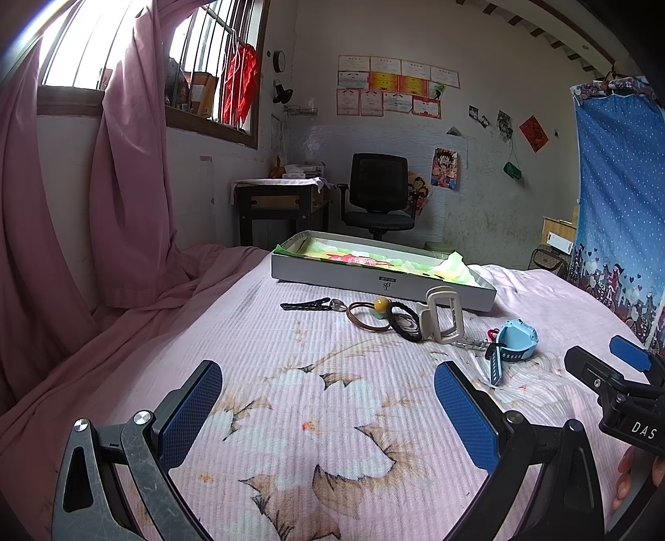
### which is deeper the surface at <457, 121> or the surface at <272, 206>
the surface at <457, 121>

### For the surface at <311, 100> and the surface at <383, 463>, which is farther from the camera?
the surface at <311, 100>

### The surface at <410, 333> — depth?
27 centimeters

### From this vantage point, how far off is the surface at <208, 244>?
90 centimeters

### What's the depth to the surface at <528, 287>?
55 centimeters

